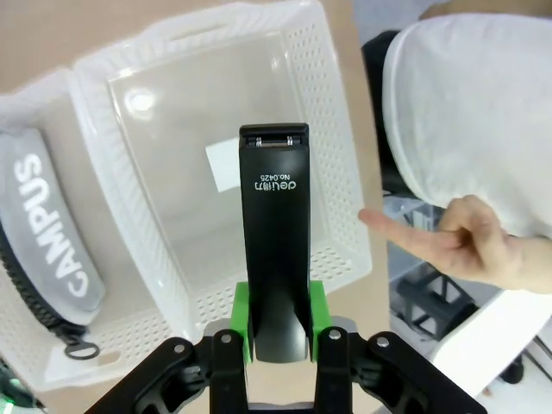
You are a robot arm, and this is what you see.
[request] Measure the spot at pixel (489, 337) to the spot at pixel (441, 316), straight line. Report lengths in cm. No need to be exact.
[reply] 72 cm
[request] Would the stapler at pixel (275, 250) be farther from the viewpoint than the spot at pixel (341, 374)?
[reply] yes
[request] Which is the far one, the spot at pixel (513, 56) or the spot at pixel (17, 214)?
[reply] the spot at pixel (513, 56)
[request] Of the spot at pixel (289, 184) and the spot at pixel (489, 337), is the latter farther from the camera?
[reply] yes
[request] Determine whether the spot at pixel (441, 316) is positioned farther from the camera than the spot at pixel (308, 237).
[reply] yes
